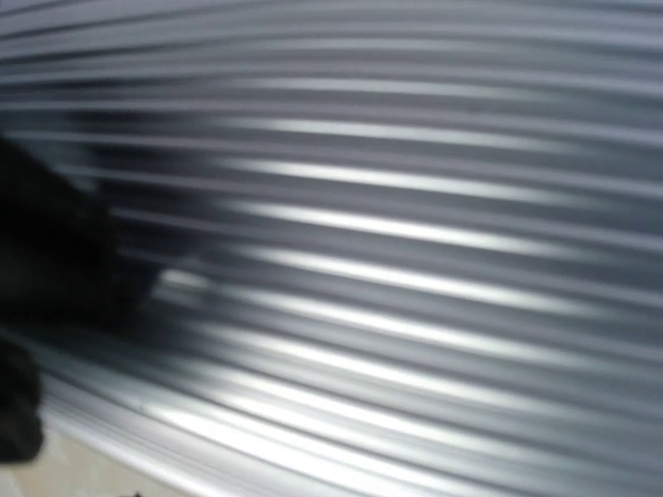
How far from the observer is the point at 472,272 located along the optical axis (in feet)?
0.16

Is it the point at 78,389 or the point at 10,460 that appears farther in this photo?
the point at 78,389

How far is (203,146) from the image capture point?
62 mm

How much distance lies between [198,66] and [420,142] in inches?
1.20

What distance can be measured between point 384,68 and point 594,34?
2.1 centimetres

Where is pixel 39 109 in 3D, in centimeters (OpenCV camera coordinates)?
(-4.5, -2.2, 7.6)

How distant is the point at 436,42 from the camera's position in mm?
51

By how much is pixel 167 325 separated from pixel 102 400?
0.01 m

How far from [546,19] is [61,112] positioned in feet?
0.22

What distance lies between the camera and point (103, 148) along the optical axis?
0.07 meters

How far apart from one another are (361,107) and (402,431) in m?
0.03

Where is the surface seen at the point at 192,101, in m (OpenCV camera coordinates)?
(-0.017, -0.018, 0.063)

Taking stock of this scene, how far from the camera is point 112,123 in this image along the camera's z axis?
0.225 feet

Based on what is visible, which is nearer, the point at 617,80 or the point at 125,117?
the point at 617,80

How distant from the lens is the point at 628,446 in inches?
1.61

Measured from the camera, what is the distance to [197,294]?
2.37 inches

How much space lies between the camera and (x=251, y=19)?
61mm

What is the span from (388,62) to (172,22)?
0.104 ft

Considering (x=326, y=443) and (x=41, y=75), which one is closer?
(x=326, y=443)

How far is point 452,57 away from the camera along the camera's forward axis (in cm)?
5.0

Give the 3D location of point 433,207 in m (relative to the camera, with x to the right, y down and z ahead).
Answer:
(0.010, -0.004, 0.050)
